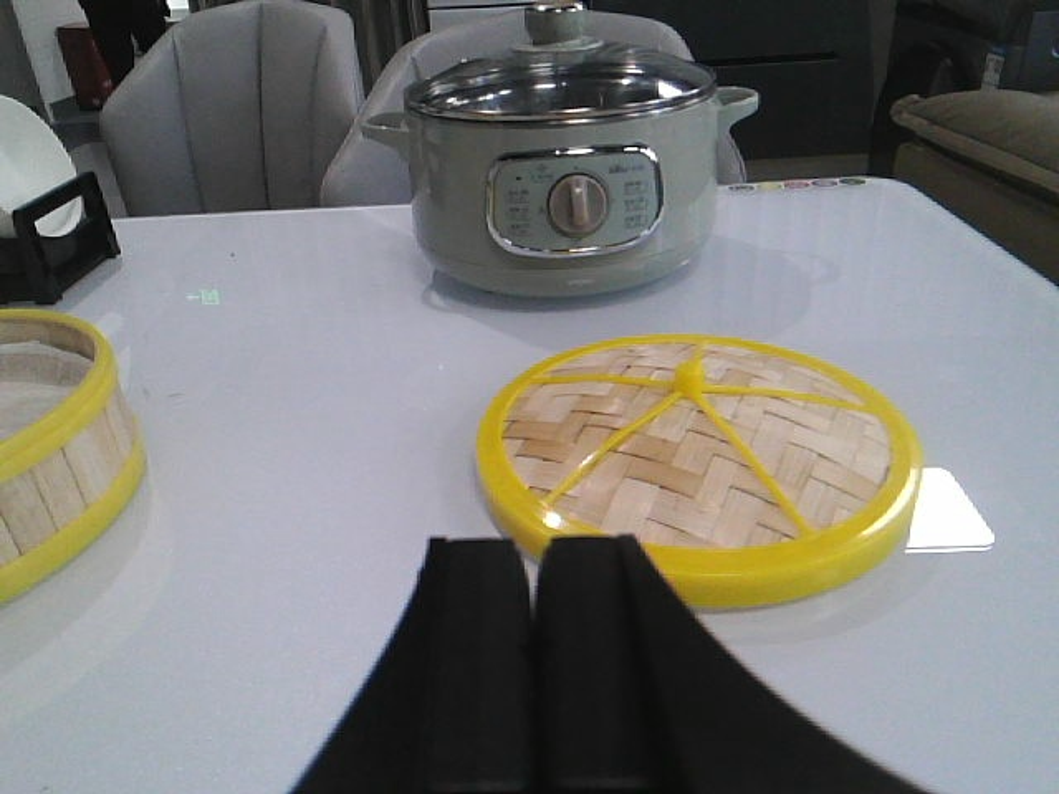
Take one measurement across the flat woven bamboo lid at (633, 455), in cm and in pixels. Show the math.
Physical size ~ 21.1 cm
Opposite edges: (481, 425), (914, 511)
Size in pixels = sqrt((914 - 481)**2 + (511 - 425)**2) = 441 px
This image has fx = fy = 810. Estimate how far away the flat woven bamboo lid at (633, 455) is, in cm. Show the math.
Depth = focal length * physical size / size in pixels = 810 * 21.1 / 441 = 38.8 cm
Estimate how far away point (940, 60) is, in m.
1.821
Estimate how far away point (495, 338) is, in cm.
57.6
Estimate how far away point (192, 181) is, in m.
1.491
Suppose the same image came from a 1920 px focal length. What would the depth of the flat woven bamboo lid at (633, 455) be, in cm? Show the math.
Depth = focal length * physical size / size in pixels = 1920 * 21.1 / 441 = 91.9 cm
